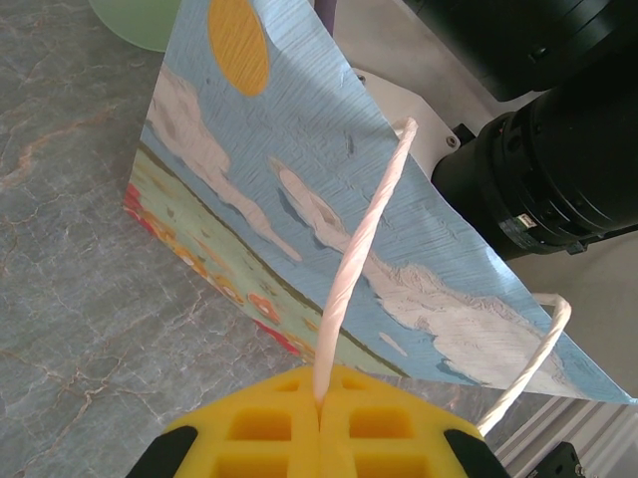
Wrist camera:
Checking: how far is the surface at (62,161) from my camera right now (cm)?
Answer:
30.5
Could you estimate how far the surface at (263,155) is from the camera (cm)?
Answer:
13.1
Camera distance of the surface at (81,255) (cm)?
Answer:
29.6
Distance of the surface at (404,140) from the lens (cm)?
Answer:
8.9
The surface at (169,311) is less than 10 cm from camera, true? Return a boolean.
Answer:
False
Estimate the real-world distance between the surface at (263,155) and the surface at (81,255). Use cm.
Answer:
23.3
